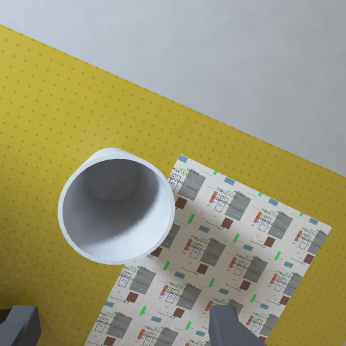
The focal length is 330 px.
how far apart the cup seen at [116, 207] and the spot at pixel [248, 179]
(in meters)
It's about 0.147 meters.
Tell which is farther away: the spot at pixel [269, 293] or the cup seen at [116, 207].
The spot at pixel [269, 293] is the farther one.
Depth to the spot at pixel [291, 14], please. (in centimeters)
Estimated at 97.3 centimeters.
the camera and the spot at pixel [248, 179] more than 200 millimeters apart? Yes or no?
yes
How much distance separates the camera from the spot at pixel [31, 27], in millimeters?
Depth: 835 millimeters.
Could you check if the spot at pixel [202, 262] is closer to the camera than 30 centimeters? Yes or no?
no
